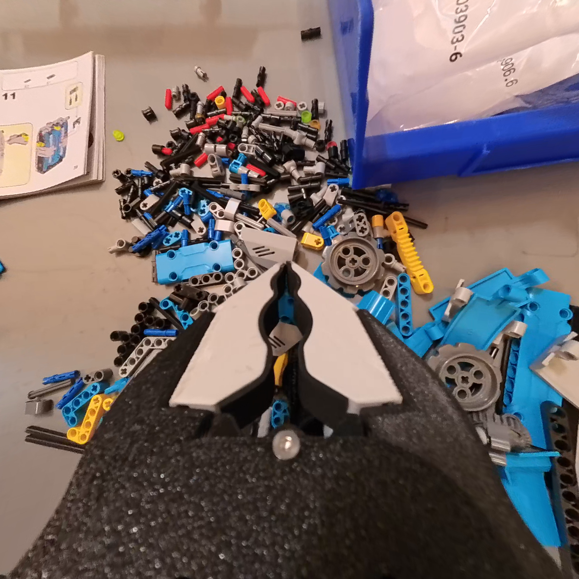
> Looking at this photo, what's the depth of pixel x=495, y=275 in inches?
5.9
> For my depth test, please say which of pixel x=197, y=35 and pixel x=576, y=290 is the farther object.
pixel x=197, y=35
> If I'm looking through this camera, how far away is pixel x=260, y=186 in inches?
6.8
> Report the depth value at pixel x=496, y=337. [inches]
5.6
